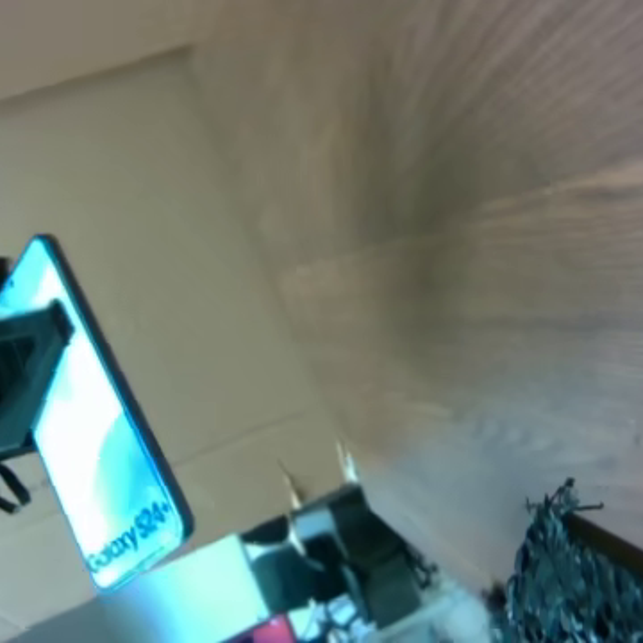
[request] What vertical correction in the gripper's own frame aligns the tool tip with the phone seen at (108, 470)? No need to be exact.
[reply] Down by 4 inches.
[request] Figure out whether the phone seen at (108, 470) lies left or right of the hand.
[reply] Left.
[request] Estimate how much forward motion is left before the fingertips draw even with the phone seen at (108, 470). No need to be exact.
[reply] About 5 inches.
